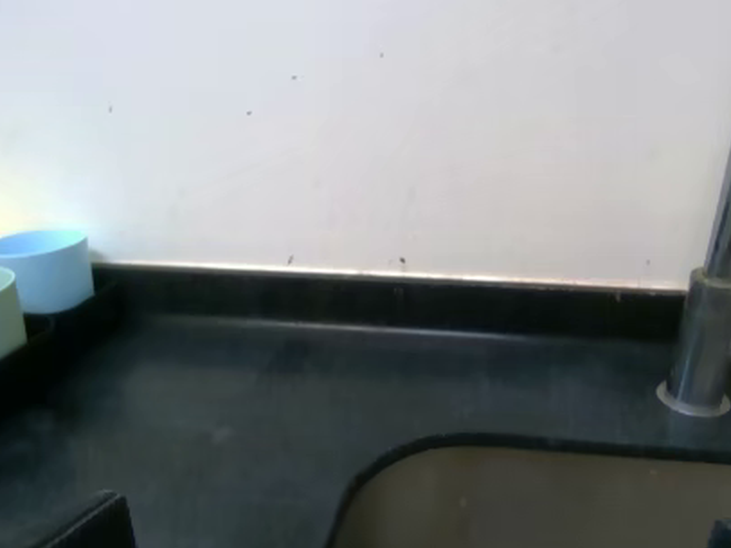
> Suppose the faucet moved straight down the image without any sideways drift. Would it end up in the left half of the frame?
No.
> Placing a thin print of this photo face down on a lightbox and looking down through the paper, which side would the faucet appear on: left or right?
Left.
